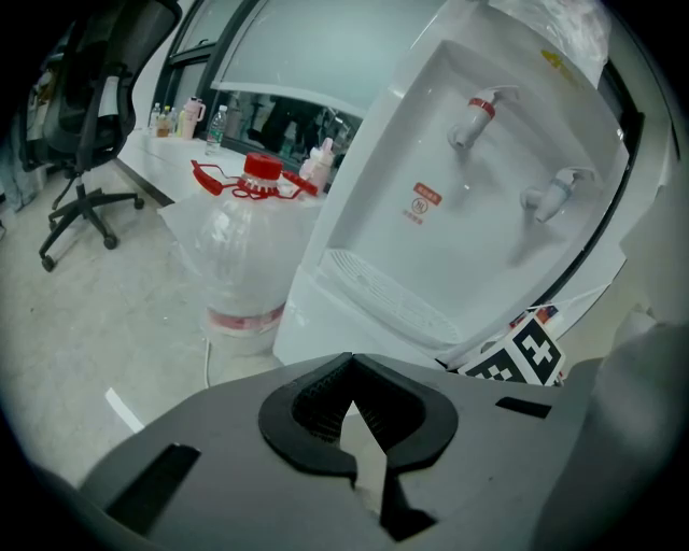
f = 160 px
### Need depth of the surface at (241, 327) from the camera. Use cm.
31.1 centimeters

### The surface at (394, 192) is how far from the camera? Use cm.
17.8 centimeters

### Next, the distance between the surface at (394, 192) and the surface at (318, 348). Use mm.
325 millimeters

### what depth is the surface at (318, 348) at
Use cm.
33.1 centimeters

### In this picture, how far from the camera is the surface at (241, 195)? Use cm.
20.7 centimeters

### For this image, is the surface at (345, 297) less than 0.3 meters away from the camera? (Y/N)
Y

